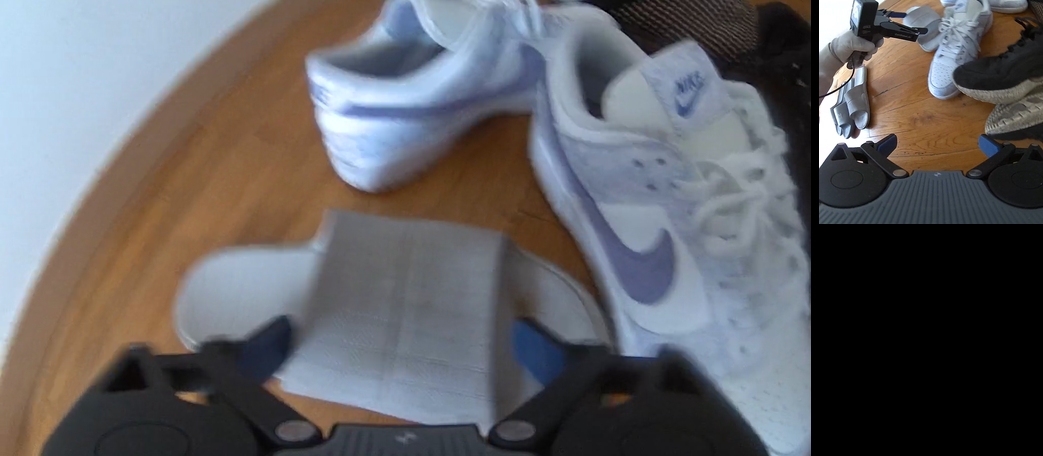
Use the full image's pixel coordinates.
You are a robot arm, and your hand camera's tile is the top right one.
what's the real distance the point at (845, 123) to the point at (984, 51)
(Unit: metres) No need to be exact. Leave out the unit.
Answer:
0.49
If you stretched a string from the point at (870, 130) straight to the point at (927, 181), how long would it be in metres? No need to be exact. Leave out the unit.
Answer:
0.33
For this photo, is the point at (867, 190) or the point at (984, 51) closer to the camera?
Answer:
point at (867, 190)
Please tell me the depth of the point at (845, 123) as seen from the camera. (Unit: metres) No need to be exact. Leave out the unit.
Answer:
0.40
Guess how far the point at (977, 152) is from the lens. (Unit: metres) No need to be exact. Leave out the unit.
Answer:
0.20
what depth is the point at (854, 86) at
(Unit: metres) No need to be exact. Leave out the unit.
Answer:
0.40
How much distance separates the camera from the point at (927, 181) in metres? No need to be exact. Leave out the unit.
Answer:
0.05
